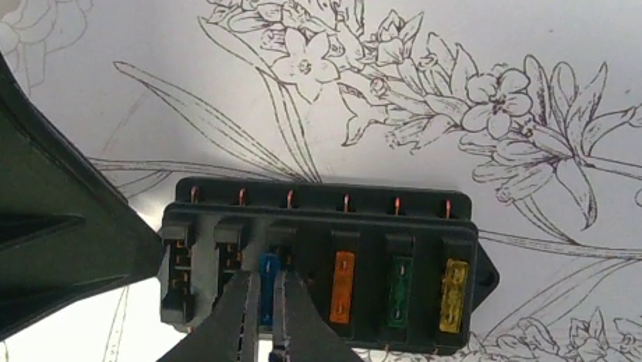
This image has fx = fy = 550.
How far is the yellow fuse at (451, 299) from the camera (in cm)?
14.7
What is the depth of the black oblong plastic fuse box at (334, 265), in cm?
17.0
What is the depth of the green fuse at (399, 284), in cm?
14.9
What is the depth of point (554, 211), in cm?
17.4
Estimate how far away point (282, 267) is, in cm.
15.6
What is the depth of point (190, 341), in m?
0.094
